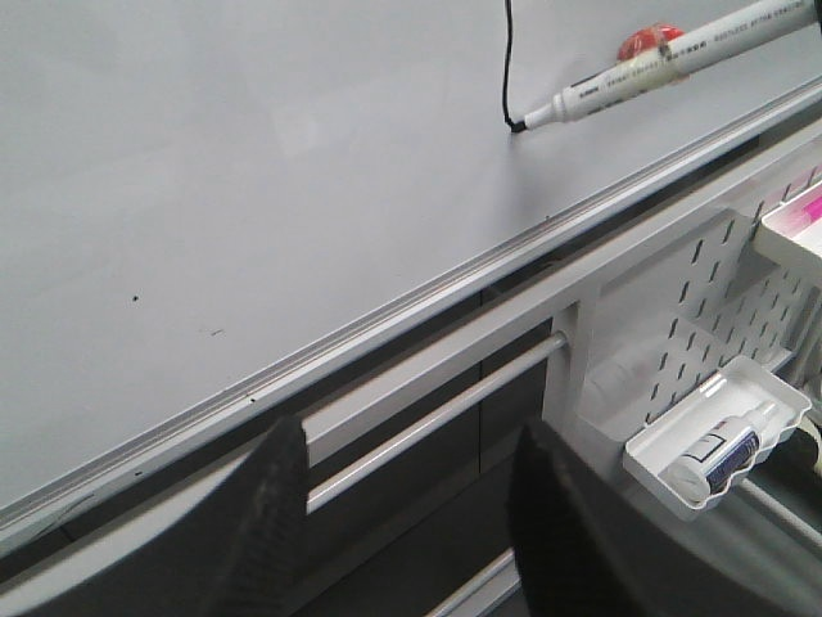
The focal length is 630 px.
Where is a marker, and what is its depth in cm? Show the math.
Location: (595, 97)
Edge pixels: (664, 41), (679, 78)
Size in pixels = sqrt((679 - 664)^2 + (78 - 41)^2) = 40 px
Physical size ≈ 1.5 cm
Depth = focal length * physical size / size in pixels = 630 * 1.5 / 40 = 23.6 cm
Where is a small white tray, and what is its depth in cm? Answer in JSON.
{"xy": [740, 384], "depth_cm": 68.2}
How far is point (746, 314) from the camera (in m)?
0.65
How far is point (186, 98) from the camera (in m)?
0.19
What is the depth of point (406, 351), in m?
0.33
